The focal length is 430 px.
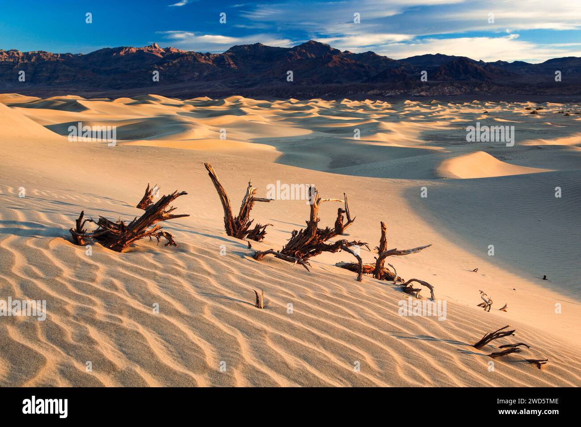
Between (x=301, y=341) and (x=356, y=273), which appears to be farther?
(x=356, y=273)

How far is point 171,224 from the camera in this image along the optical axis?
4.92 meters

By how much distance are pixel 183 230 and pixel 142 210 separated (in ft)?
5.59

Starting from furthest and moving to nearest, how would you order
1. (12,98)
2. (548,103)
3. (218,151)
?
1. (548,103)
2. (12,98)
3. (218,151)

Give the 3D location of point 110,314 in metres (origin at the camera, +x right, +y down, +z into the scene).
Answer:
(-1.06, 0.59, 2.52)

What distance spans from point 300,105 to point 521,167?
42033 millimetres

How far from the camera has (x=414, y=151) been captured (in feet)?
71.6

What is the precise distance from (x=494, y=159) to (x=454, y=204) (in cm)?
883

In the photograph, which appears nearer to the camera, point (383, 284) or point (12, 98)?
point (383, 284)

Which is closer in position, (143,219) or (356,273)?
(143,219)

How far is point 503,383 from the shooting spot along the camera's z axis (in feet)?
8.23

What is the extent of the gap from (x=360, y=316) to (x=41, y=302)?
2.05 metres

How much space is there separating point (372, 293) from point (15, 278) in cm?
262

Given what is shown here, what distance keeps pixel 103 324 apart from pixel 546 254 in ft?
24.8

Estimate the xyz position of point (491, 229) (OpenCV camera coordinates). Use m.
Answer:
(4.17, 0.34, 8.89)

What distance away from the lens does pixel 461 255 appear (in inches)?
293

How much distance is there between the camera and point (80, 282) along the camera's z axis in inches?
113

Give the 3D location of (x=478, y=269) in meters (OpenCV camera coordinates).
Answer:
(2.93, 0.87, 6.69)

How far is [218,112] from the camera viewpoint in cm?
4412

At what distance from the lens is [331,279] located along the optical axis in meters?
3.83

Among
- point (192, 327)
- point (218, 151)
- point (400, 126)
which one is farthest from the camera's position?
point (400, 126)

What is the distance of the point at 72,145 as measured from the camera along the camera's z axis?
509 inches

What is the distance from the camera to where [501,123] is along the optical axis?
112 feet
